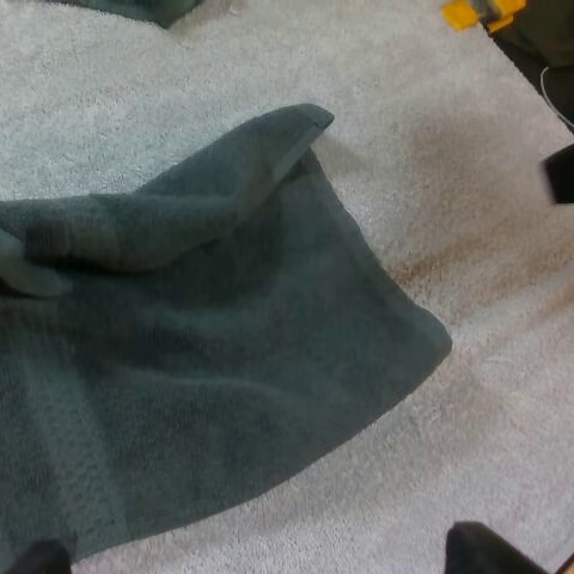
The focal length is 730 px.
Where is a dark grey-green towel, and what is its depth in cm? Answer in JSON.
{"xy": [141, 358], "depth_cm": 37.9}
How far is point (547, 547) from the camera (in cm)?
41.9
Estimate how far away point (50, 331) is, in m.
0.37
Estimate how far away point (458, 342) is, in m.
0.46
